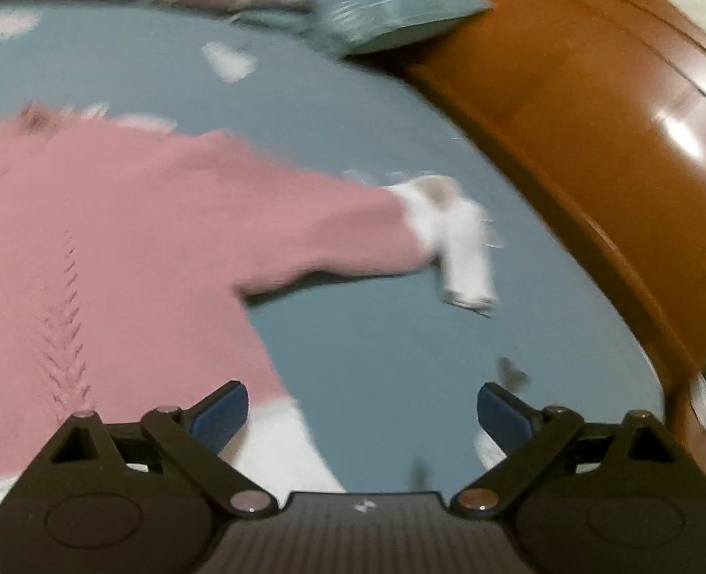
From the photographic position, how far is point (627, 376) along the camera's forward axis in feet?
1.545

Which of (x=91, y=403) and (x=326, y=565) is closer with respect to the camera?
(x=326, y=565)

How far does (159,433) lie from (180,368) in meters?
0.102

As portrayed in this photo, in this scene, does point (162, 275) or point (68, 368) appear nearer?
point (68, 368)

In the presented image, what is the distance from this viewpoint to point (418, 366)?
270mm

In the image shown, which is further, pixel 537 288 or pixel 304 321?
pixel 537 288

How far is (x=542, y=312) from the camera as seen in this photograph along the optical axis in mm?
433

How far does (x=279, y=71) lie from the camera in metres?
0.540

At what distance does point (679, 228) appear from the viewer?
515 millimetres

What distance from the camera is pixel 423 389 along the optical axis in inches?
10.17

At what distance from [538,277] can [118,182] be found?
500mm

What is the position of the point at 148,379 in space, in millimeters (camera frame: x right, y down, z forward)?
(-98, 43, 163)

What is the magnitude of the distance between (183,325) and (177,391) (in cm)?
3.7

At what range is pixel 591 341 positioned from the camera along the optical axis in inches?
18.29

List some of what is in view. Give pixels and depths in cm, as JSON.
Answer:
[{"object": "pink-and-white sweater", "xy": [108, 267], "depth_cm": 18.8}, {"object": "headboard", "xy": [601, 163], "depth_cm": 60.9}]

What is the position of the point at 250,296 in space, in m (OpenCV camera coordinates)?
(-0.063, 0.006, 0.234)

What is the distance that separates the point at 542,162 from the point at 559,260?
0.751 ft

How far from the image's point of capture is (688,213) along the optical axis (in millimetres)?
500
